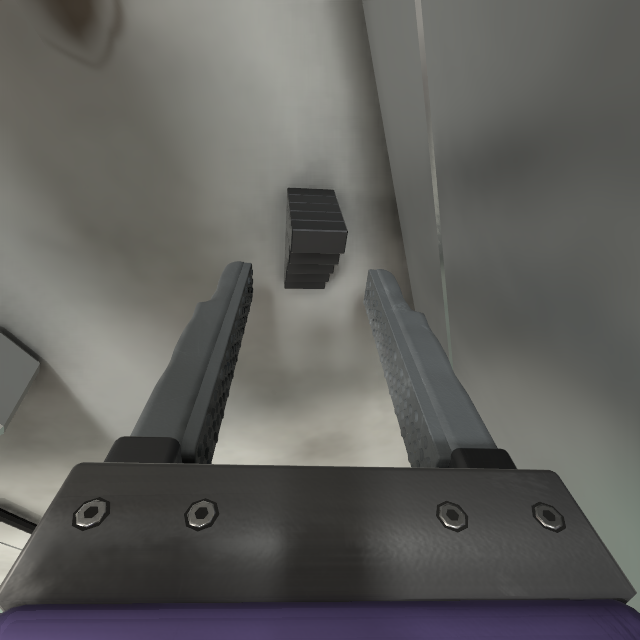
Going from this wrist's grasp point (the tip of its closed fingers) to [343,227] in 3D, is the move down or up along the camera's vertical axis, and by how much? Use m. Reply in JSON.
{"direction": "up", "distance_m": 0.025}

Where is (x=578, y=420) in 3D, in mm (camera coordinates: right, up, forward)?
(50, -20, 73)

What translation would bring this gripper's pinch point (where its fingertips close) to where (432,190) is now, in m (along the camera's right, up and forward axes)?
(0.042, 0.027, -0.041)

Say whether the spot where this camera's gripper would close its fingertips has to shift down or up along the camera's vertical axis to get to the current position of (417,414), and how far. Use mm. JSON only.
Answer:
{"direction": "down", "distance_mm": 40}

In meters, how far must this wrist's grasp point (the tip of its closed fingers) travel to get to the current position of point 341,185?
0.07

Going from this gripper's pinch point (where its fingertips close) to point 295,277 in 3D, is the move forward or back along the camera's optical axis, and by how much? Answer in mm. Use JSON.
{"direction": "forward", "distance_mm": 46}

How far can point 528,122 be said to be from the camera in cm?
6.0

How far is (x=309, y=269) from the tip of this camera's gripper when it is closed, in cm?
3.4

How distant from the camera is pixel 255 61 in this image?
15.9cm

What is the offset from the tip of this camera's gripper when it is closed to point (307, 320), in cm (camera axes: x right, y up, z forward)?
(-0.4, -1.7, 9.4)

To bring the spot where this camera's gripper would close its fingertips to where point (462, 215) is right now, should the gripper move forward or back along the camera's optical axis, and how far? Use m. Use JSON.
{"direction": "back", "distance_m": 0.063}

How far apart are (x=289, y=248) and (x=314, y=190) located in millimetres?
39

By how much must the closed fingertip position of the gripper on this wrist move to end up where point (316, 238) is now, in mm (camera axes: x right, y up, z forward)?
(3, 20, 0)

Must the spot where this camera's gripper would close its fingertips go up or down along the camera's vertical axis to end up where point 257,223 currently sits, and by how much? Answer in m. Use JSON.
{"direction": "up", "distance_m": 0.037}

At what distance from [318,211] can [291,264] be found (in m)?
0.03

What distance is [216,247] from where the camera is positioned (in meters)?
0.21

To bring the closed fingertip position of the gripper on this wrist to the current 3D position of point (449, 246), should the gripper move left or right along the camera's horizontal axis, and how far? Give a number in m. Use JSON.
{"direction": "right", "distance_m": 0.048}

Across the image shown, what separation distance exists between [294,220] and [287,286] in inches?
2.52

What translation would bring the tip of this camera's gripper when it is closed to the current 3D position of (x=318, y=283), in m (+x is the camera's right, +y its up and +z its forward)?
(0.004, 0.006, 0.062)

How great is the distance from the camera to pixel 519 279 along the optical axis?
0.08m
